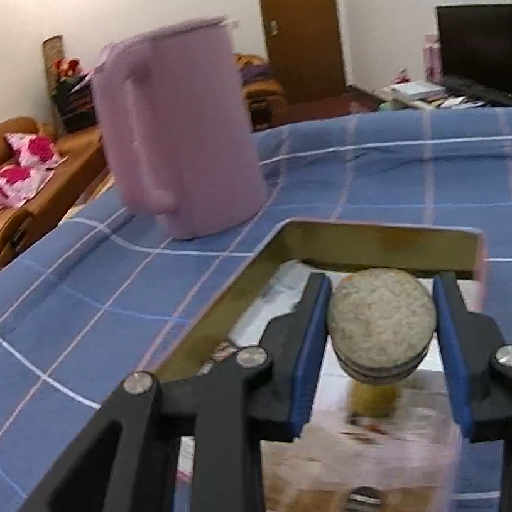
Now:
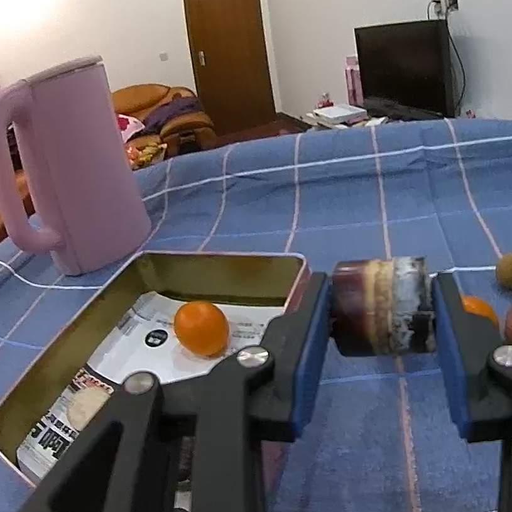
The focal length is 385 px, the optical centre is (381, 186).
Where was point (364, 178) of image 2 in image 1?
[491, 158]
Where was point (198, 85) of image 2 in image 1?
[269, 53]
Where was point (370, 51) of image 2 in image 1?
[451, 30]
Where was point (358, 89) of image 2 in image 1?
[437, 67]
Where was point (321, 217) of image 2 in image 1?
[452, 193]
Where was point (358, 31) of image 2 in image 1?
[439, 10]
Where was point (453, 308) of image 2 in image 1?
on the gripper
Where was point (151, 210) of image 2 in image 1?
[267, 175]
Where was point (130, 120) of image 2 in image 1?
hidden
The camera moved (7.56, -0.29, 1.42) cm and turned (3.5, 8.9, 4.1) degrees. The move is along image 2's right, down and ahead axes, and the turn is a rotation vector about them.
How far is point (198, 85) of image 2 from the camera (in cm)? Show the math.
Same point in image 1: (269, 53)
Lens distortion: too large to triangulate
Estimated depth ~ 381.6 cm
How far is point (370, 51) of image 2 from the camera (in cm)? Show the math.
Same point in image 1: (451, 30)
Lens distortion: too large to triangulate
Estimated depth ~ 203.0 cm
